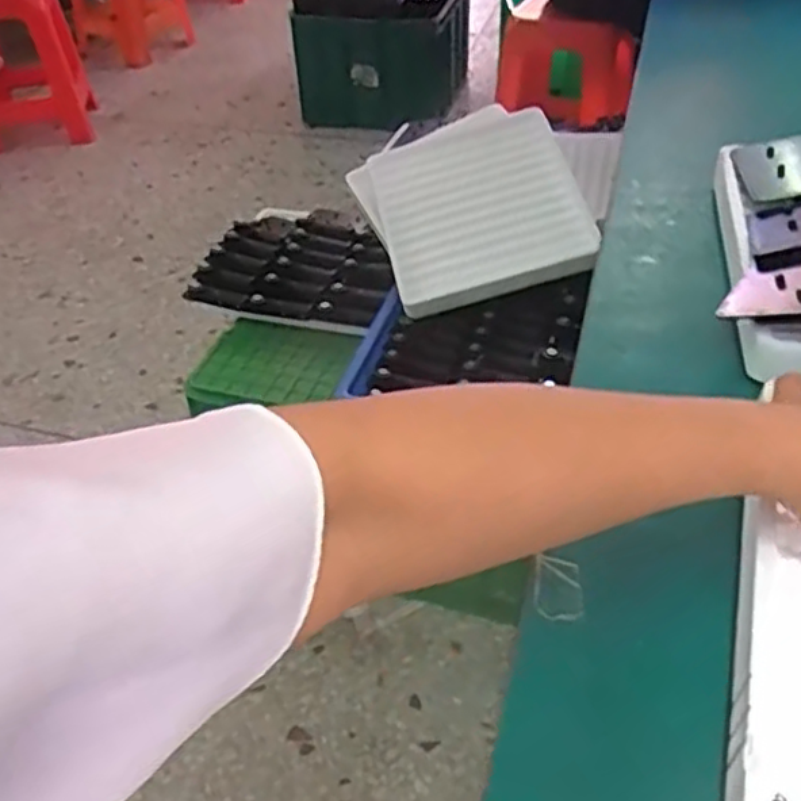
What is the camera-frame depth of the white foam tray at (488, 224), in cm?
121.6
